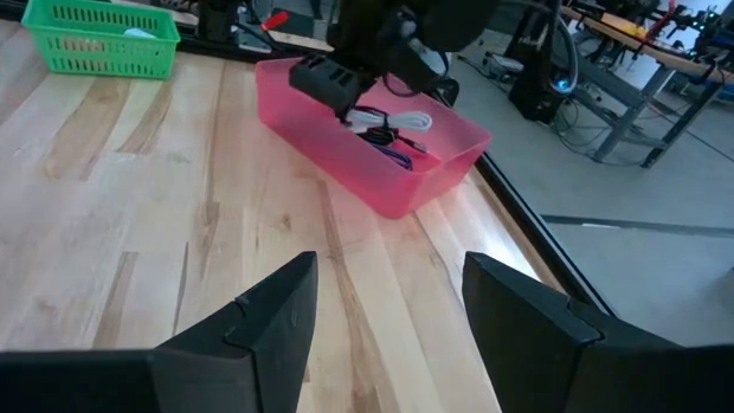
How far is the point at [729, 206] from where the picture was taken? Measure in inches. Around 118.4 in.
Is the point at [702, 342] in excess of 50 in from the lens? Yes.
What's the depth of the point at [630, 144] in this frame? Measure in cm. The depth is 336.7 cm.
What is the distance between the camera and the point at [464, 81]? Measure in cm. Somewhere near 366.1 cm.
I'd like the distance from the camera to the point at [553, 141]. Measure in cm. Depth: 308.6 cm.
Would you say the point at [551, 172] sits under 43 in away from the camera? No.
